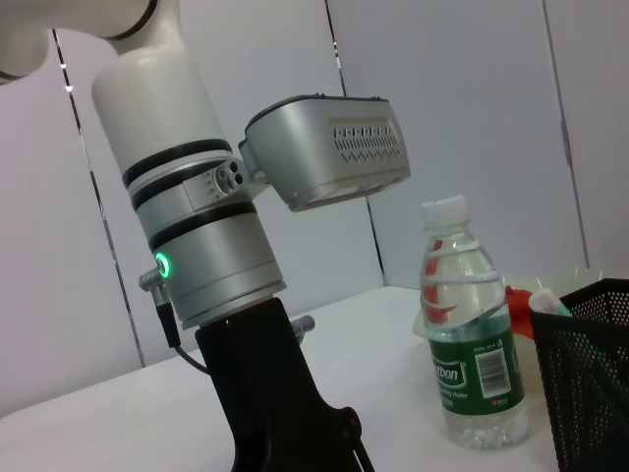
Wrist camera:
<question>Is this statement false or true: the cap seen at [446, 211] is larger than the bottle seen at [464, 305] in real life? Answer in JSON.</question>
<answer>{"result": "false"}</answer>
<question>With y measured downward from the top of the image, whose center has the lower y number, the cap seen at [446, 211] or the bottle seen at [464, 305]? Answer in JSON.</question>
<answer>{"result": "the cap"}</answer>
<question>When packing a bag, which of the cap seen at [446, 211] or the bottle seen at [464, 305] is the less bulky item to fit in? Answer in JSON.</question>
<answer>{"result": "the cap"}</answer>
